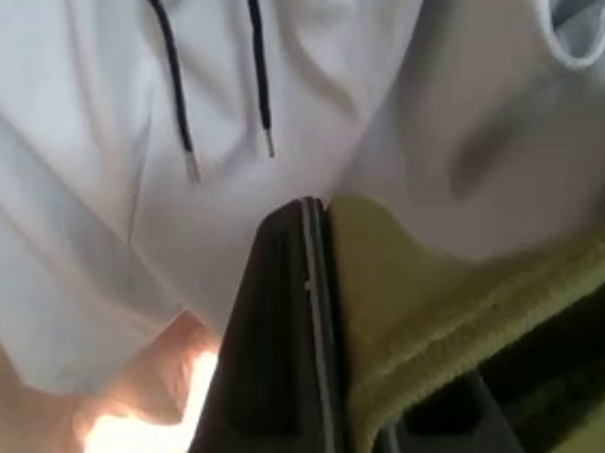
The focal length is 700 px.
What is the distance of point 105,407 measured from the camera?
941mm

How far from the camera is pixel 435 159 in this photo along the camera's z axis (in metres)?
0.371

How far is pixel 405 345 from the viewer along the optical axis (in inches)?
3.47

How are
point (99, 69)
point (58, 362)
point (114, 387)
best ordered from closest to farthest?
point (99, 69) < point (58, 362) < point (114, 387)

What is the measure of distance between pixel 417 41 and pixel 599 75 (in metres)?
0.077

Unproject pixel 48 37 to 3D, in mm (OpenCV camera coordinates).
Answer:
(-127, -93, 347)

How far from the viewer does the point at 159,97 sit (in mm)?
362

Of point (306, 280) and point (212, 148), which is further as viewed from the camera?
point (212, 148)

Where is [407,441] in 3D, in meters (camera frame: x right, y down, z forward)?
(0.012, 0.024, 0.080)

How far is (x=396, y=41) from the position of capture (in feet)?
1.007

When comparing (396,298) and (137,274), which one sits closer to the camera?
(396,298)

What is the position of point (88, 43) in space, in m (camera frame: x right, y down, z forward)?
(-0.105, -0.089, 0.345)

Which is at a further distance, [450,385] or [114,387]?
[114,387]

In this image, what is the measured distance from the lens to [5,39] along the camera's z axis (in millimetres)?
349

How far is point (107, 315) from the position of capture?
1.931 ft

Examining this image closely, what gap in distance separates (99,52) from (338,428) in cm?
30.6

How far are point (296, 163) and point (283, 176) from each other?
0.57 inches

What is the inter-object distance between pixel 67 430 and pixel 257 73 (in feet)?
2.255

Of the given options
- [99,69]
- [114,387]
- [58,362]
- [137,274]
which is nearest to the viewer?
[99,69]

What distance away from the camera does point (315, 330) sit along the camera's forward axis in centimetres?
9.6

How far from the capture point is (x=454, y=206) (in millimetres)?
386

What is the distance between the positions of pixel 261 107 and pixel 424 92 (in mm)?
80

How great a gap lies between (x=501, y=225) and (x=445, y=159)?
0.044 meters
